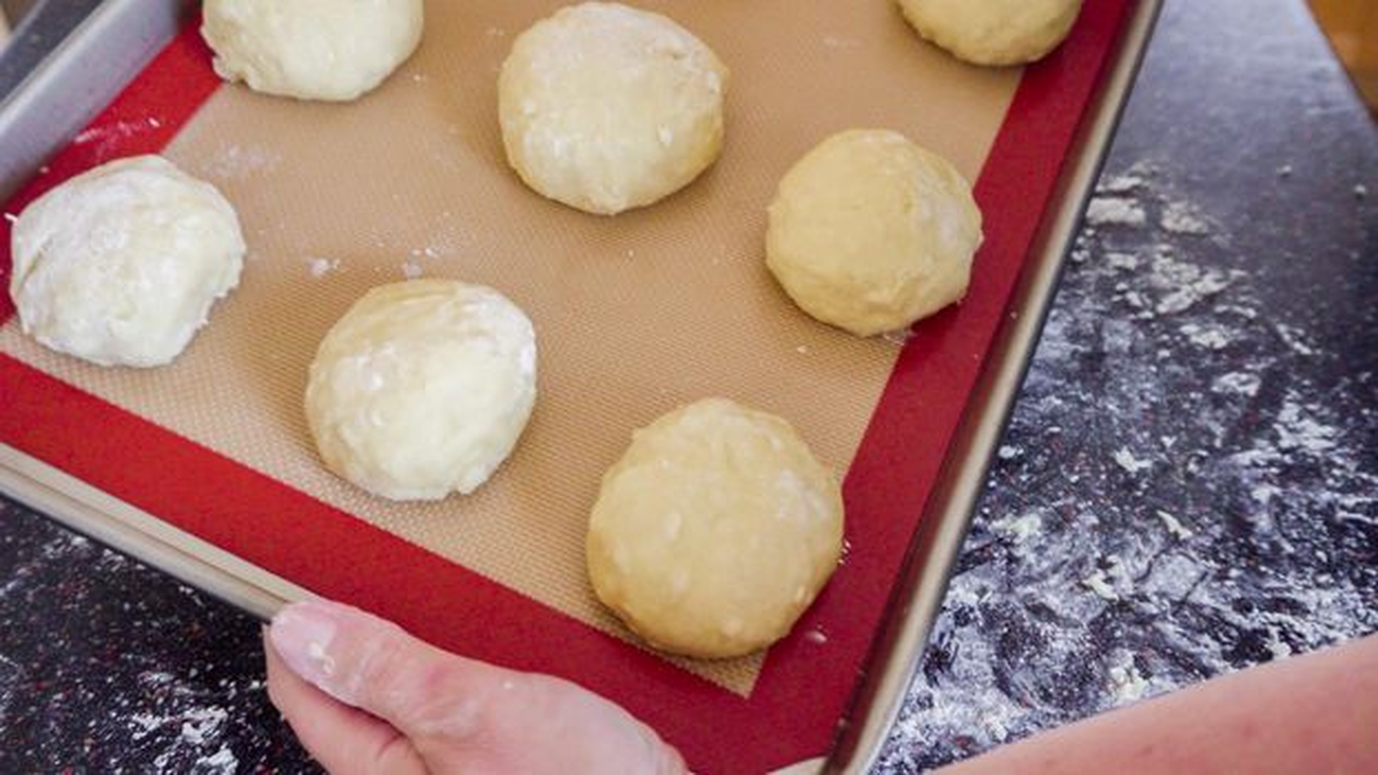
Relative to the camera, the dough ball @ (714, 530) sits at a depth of 0.523 m.
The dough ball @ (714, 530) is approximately 0.072 m in width.
